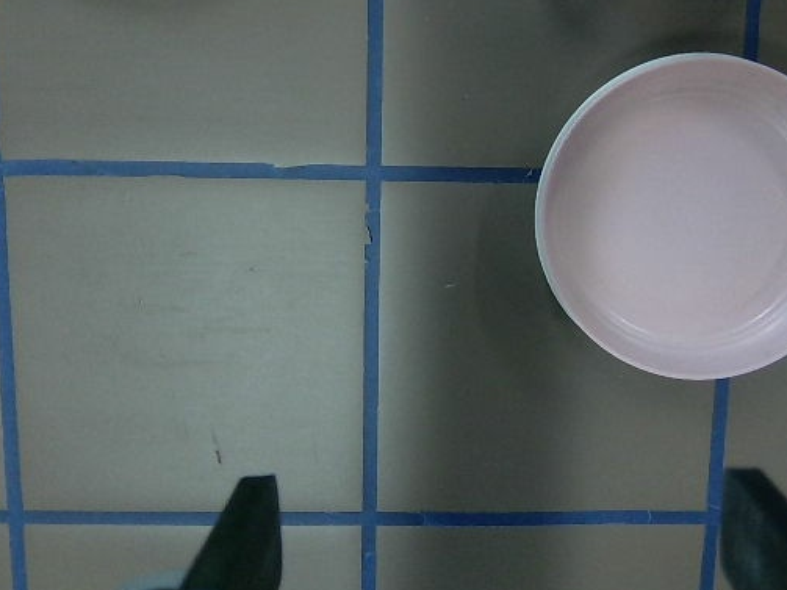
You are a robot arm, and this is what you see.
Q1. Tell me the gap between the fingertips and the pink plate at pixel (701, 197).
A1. 0.361 metres

